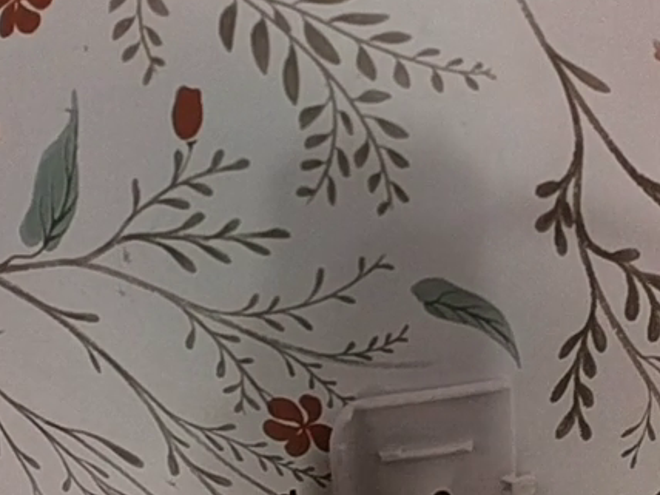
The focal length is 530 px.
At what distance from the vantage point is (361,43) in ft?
0.282

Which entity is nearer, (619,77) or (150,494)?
(619,77)

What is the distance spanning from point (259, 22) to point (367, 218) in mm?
40

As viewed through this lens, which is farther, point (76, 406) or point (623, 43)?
point (76, 406)

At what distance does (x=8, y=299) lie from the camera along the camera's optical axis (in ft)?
0.328

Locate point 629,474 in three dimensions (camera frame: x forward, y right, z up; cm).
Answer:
(9.4, 6.5, -5.0)

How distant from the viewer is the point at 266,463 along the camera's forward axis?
3.94 inches

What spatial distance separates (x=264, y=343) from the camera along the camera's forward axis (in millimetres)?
96

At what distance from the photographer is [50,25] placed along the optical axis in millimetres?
90

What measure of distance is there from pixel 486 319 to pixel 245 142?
53 mm

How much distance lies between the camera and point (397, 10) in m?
0.084

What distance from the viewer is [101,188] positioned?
94 millimetres

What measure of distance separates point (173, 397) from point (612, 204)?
9.2 cm

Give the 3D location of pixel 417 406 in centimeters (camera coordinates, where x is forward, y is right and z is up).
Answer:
(9.4, 1.6, -3.0)

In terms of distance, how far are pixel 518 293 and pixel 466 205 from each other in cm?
1.9

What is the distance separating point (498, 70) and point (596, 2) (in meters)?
0.024

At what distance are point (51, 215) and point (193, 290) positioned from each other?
0.111 feet

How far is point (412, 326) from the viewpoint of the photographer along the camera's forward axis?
0.093m

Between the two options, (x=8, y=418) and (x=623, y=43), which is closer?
(x=623, y=43)

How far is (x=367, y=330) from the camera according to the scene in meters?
0.094

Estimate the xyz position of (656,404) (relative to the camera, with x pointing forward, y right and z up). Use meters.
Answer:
(0.092, 0.067, -0.033)
